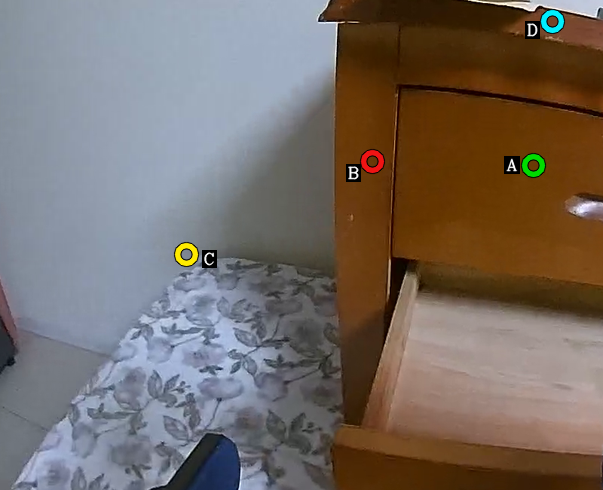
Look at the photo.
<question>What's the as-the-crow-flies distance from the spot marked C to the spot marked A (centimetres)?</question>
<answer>83</answer>
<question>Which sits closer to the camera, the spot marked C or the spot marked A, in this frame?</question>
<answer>spot marked A</answer>
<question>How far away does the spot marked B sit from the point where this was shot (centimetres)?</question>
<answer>35</answer>
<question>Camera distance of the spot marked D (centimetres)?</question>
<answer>24</answer>
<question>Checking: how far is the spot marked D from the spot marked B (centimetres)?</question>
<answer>17</answer>
